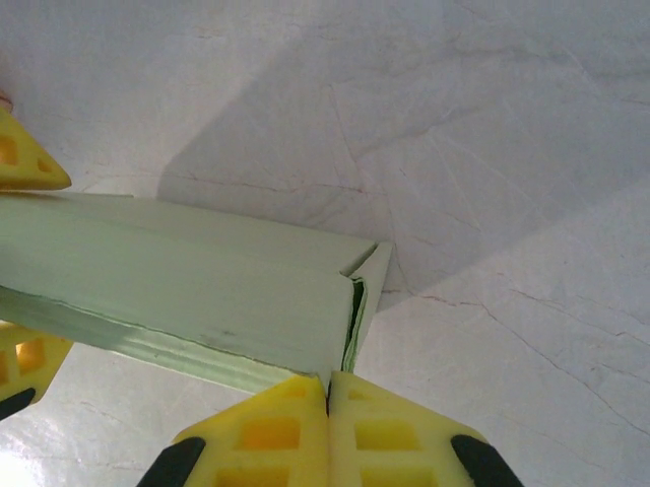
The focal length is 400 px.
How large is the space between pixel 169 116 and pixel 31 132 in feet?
0.338

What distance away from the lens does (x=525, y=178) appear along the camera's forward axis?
188mm

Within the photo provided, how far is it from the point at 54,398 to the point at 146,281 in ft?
0.740

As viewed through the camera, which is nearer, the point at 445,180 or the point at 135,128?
the point at 445,180

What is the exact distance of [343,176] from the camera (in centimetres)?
20.9

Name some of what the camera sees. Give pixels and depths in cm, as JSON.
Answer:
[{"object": "box", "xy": [203, 285], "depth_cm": 10.4}]

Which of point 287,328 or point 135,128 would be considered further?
point 135,128

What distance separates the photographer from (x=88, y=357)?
0.254m

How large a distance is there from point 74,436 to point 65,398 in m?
0.026

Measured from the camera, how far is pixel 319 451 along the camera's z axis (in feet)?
0.197

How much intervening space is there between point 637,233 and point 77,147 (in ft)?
1.015

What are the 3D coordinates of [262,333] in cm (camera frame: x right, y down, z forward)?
(-1.3, 2.0, 8.9)

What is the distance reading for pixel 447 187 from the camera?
0.196 m

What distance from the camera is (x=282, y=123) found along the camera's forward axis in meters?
0.216

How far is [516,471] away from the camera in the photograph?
19.3cm

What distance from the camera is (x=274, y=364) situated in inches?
3.21

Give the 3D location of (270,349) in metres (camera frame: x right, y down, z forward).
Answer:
(-0.011, 0.022, 0.085)
